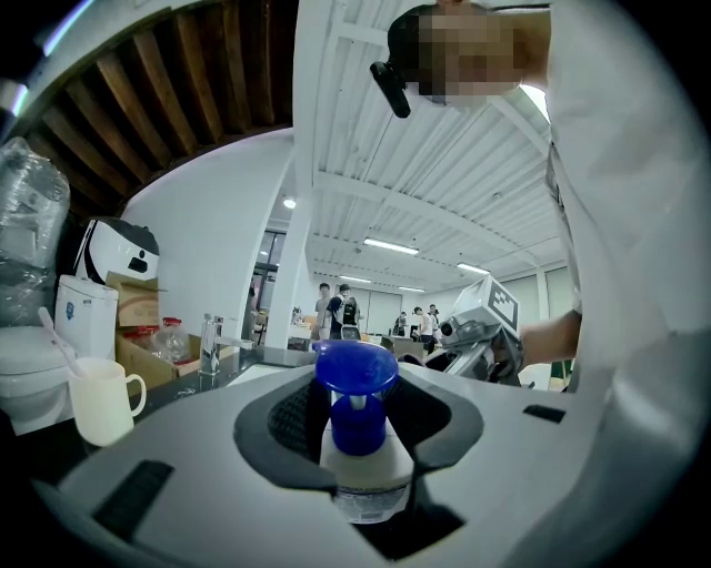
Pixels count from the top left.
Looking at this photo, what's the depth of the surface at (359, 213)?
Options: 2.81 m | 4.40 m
2.81 m
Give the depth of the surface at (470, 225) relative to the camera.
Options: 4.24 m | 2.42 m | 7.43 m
2.42 m
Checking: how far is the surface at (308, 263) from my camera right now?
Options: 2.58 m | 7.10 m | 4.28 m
4.28 m
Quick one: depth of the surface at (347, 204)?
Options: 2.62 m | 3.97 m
2.62 m
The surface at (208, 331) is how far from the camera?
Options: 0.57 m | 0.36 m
0.36 m
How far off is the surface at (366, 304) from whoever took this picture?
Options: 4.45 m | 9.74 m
4.45 m
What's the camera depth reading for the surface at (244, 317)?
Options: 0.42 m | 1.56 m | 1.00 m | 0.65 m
1.56 m
